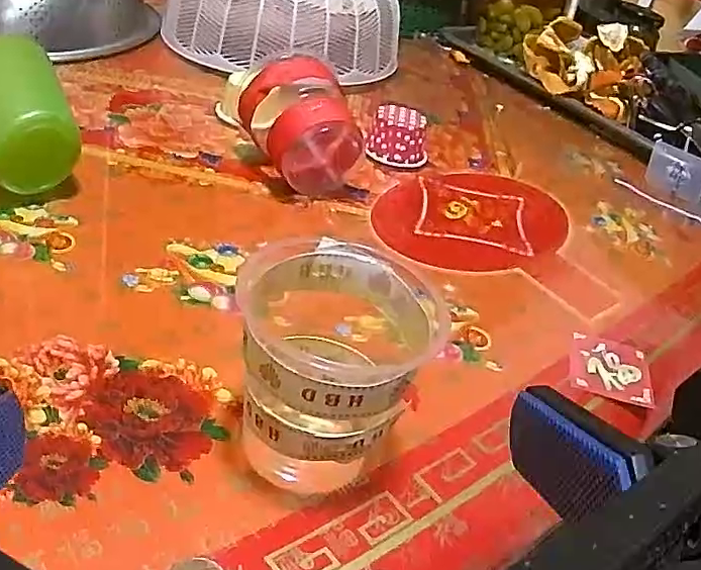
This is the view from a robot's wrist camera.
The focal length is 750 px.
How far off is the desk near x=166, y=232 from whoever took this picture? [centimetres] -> about 40.1 cm
